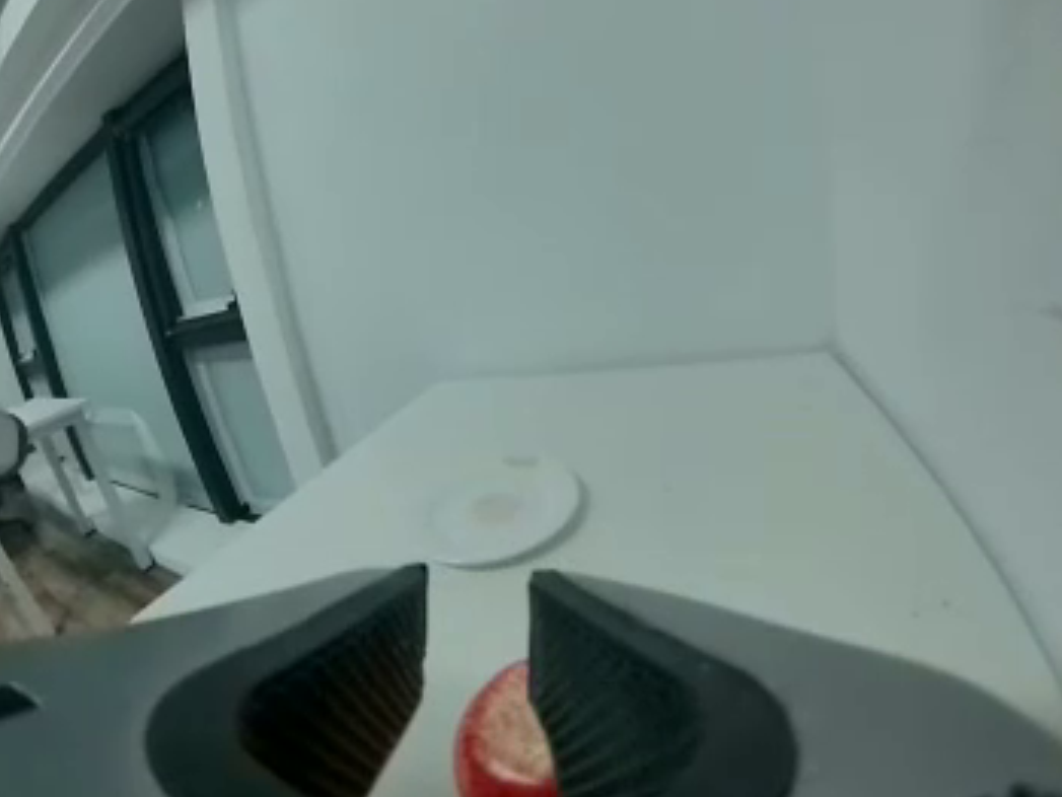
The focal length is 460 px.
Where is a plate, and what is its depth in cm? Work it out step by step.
Pixel: (503, 521)
Edges: (429, 542), (579, 482)
Apparent size = sqrt((579 - 429)^2 + (542 - 482)^2) = 162 px
Physical size ≈ 13.9 cm
Depth = focal length * physical size / apparent size = 460 * 13.9 / 162 = 39.5 cm
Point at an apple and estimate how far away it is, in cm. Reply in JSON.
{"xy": [503, 765], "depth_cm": 12.8}
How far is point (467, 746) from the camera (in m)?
0.137
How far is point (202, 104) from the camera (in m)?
0.815
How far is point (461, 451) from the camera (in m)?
0.516
